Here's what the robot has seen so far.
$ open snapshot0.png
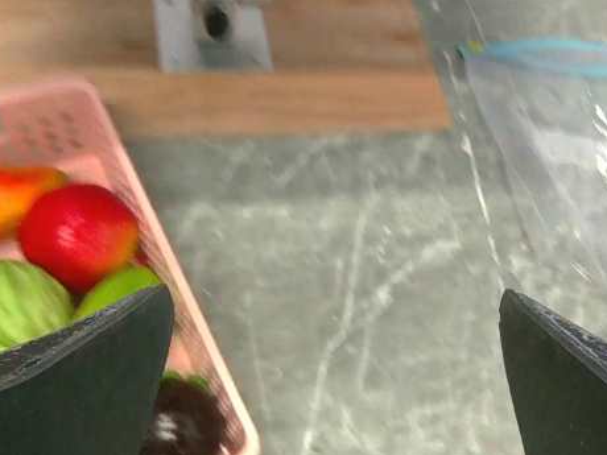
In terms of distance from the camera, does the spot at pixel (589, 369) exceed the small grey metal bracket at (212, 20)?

no

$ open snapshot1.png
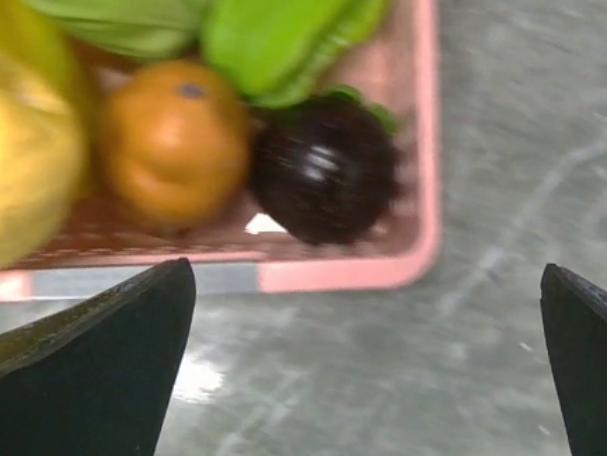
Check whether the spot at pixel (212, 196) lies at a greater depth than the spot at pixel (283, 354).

no

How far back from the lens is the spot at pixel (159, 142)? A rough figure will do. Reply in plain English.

I'd estimate 224 millimetres.

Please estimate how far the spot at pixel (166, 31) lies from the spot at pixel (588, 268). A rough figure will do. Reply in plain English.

It's about 230 millimetres.

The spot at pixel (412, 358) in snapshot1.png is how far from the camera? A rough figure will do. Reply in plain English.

302 millimetres from the camera.

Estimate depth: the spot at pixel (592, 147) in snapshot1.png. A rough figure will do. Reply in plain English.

Depth: 296 millimetres.

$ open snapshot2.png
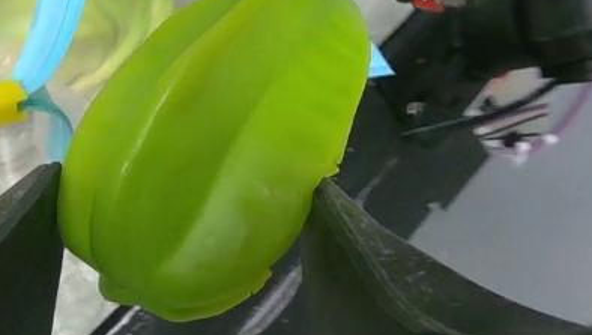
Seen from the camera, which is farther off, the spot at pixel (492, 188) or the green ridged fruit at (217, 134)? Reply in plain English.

The spot at pixel (492, 188) is more distant.

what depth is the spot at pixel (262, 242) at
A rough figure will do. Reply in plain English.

I'd estimate 127 millimetres.

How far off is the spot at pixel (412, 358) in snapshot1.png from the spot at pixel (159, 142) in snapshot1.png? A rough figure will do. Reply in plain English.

Just about 163 millimetres.

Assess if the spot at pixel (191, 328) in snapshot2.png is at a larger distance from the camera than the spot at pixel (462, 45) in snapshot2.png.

no

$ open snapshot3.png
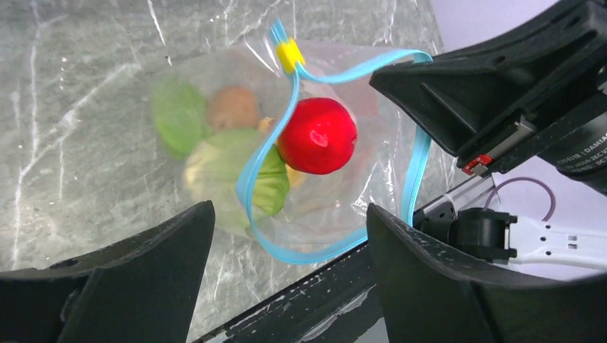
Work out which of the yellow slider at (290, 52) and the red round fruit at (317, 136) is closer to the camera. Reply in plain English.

The yellow slider, by the look of it.

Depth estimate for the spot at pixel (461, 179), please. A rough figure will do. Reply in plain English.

It's about 653 millimetres away.

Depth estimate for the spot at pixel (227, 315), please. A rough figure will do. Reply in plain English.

Somewhere near 358 millimetres.

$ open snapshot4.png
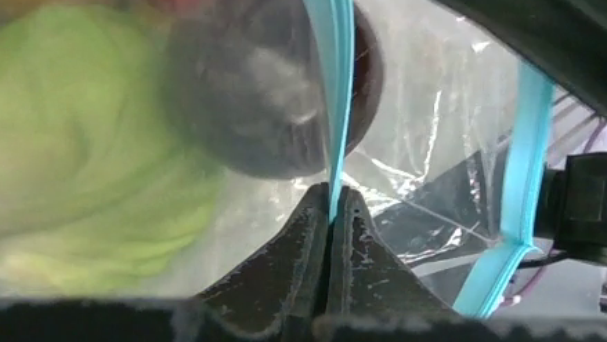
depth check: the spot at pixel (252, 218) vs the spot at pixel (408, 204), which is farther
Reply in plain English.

The spot at pixel (408, 204), by depth.

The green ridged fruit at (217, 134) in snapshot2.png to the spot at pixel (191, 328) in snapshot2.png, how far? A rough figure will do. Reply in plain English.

Just about 305 millimetres.

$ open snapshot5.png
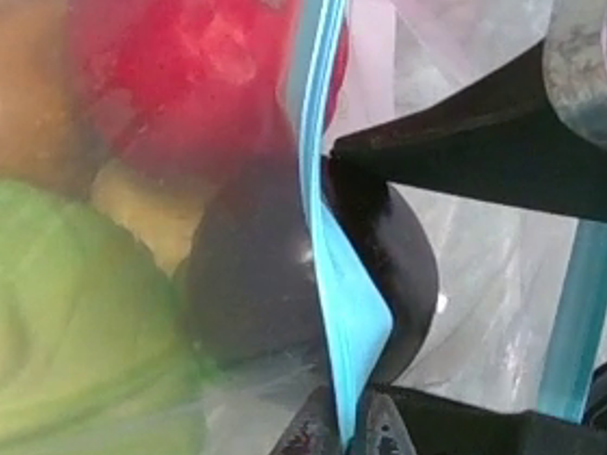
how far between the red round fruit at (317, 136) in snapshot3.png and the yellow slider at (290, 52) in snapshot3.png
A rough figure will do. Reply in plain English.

Roughly 74 millimetres in a straight line.

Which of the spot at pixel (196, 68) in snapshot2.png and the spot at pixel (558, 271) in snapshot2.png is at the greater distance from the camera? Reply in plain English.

My answer is the spot at pixel (558, 271) in snapshot2.png.

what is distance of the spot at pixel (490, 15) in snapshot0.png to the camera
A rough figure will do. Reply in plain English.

Around 654 millimetres.

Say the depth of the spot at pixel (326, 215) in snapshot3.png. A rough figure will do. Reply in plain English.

Somewhere near 452 millimetres.

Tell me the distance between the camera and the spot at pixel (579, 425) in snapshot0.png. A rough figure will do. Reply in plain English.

The camera is 91 millimetres from the spot at pixel (579, 425) in snapshot0.png.

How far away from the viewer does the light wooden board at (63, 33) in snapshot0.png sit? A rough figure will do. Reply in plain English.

I'd estimate 521 millimetres.

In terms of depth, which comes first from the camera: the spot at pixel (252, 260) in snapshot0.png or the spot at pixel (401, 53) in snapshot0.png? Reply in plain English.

The spot at pixel (252, 260) in snapshot0.png is closest.

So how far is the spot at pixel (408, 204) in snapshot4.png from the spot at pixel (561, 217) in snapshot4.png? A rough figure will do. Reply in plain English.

~129 millimetres

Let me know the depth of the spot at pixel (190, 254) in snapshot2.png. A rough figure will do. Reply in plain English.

That's 120 millimetres.

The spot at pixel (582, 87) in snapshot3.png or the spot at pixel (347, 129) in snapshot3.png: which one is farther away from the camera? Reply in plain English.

The spot at pixel (347, 129) in snapshot3.png is further away.

